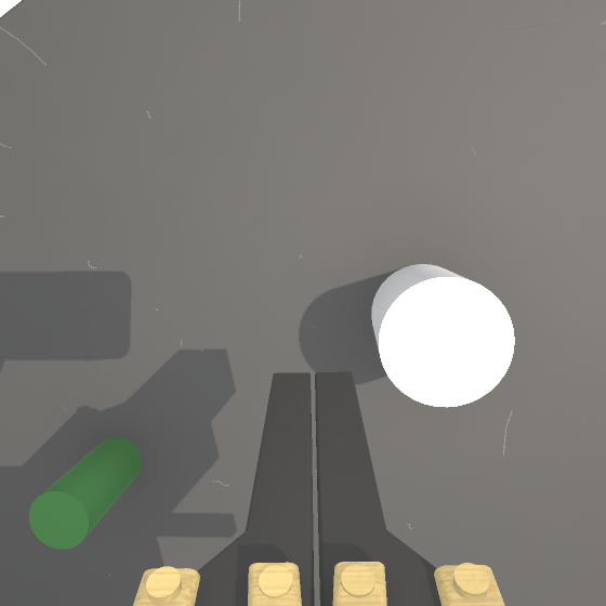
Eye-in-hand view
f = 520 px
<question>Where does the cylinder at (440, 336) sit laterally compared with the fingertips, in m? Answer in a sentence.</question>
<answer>The sideways correction needed to align the end effector with the cylinder at (440, 336) is 0.037 metres to the right.</answer>
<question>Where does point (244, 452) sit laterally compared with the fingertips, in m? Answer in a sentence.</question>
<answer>The sideways correction needed to align the end effector with point (244, 452) is 0.027 metres to the left.</answer>
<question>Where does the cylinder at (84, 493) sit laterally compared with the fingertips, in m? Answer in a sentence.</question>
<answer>The sideways correction needed to align the end effector with the cylinder at (84, 493) is 0.077 metres to the left.</answer>
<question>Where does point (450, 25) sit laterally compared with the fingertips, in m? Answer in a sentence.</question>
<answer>The sideways correction needed to align the end effector with point (450, 25) is 0.049 metres to the right.</answer>
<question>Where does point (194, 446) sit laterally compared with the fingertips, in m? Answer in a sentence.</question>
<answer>The sideways correction needed to align the end effector with point (194, 446) is 0.048 metres to the left.</answer>
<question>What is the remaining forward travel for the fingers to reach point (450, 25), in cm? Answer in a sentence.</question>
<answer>The forward offset of point (450, 25) from the gripper's fingertips along the gripper's pointing direction is 11.2 centimetres.</answer>
